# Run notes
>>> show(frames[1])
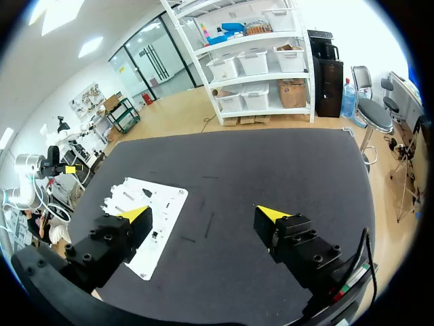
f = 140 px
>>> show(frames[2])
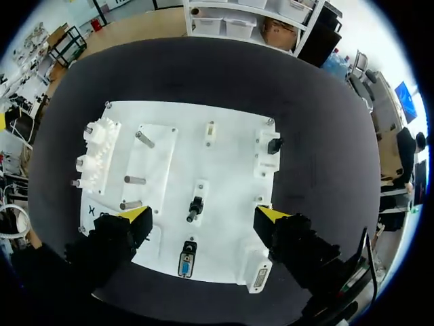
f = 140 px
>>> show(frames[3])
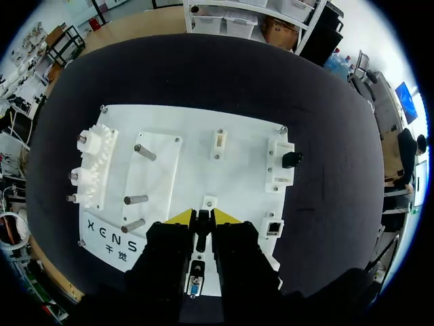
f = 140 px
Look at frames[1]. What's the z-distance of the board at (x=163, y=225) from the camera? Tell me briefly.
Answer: 12.1 inches.
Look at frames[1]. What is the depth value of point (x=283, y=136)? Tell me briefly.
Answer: Estimated at 14.3 inches.
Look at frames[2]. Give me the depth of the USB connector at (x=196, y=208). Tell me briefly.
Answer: Roughly 5.1 inches.
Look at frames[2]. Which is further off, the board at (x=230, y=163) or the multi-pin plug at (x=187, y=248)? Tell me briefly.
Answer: That's the board.
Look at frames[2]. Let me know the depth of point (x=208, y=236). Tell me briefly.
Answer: That's 6.5 inches.
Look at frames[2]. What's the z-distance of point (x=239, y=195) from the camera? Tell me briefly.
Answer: About 6.9 inches from the camera.
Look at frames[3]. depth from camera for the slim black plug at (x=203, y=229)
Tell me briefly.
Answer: It's 4.1 inches away.
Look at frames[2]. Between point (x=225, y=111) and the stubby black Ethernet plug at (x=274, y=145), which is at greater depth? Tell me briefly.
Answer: Point (x=225, y=111) is further away.
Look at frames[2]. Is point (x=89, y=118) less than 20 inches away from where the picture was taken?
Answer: Yes.
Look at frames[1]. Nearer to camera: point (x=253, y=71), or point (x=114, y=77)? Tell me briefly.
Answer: Point (x=253, y=71) is closest.
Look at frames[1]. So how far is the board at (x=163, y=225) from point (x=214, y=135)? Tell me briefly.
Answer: About 12.5 inches apart.
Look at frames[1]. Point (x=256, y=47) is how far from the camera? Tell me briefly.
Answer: Its depth is about 45.3 inches.
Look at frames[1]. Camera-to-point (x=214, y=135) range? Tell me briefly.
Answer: It's roughly 18.8 inches from the lens.
